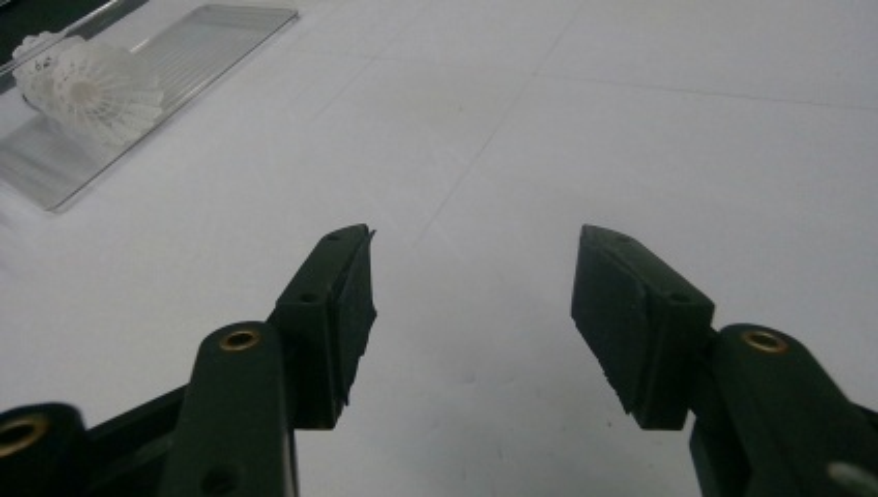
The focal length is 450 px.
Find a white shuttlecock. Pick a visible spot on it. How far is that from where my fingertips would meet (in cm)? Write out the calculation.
Where the fingertips would meet: at (473, 274), depth: about 11.2 cm
White shuttlecock: at (108, 92), depth: about 31.4 cm
Forward = object depth - fingertip depth = 31.4 - 11.2 = 20.2 cm
Right of the fingertips: about -24.1 cm
Down from the fingertips: about -11.6 cm
Straight-line distance = sqrt(forward^2 + right^2 + down^2) = sqrt(20.2^2 + (-24.1)^2 + (-11.6)^2) = 33.5 cm
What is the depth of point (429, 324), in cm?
17.5
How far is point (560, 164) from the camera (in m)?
0.213
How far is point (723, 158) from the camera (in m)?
0.195
